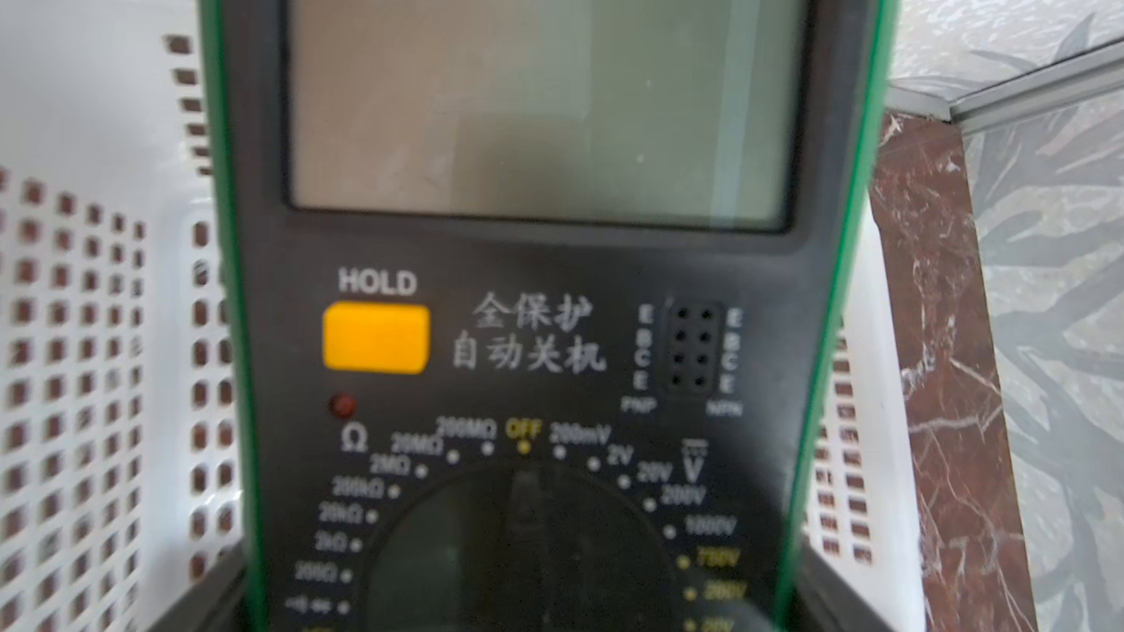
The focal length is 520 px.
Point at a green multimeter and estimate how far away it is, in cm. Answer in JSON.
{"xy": [547, 13], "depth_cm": 6.1}
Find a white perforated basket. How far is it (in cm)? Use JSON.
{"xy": [24, 493], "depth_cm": 14.0}
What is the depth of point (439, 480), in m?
0.07
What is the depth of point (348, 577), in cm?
6.9
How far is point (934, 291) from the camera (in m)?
0.46
